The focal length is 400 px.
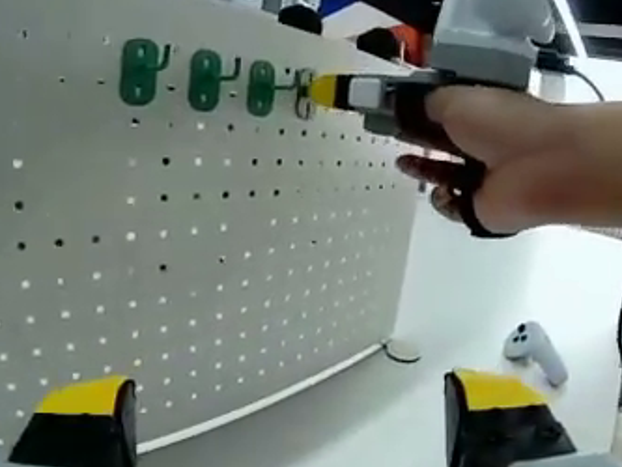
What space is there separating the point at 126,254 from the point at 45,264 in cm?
5.8

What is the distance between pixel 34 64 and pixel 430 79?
0.777 ft

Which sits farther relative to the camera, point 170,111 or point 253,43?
point 253,43

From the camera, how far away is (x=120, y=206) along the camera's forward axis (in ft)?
0.78

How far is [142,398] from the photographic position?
288 mm

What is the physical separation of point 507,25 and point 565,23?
4600 millimetres

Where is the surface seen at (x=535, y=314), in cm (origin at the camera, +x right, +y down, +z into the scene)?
(43.5, 16.6, 66.9)

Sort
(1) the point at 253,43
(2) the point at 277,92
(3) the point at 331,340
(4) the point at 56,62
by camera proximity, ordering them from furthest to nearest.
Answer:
(3) the point at 331,340, (2) the point at 277,92, (1) the point at 253,43, (4) the point at 56,62

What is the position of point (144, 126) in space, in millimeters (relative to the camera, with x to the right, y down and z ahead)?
(-108, -69, 234)

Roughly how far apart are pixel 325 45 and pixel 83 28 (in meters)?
0.21

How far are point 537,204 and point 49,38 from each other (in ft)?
0.92

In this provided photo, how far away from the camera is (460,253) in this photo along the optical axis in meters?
1.05

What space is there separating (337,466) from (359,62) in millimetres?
388

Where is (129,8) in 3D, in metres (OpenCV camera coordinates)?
(-0.113, -0.140, 0.200)

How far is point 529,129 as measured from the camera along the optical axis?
169mm

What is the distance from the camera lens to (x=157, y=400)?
0.982 feet

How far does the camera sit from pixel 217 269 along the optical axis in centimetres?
30.9

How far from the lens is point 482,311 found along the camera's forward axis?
0.69 metres

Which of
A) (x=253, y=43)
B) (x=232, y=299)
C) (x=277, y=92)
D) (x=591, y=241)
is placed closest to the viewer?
(x=253, y=43)

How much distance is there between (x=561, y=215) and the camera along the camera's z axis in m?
0.17

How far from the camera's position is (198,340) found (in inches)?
12.37

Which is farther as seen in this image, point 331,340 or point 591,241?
point 591,241

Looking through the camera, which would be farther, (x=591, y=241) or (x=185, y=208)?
(x=591, y=241)
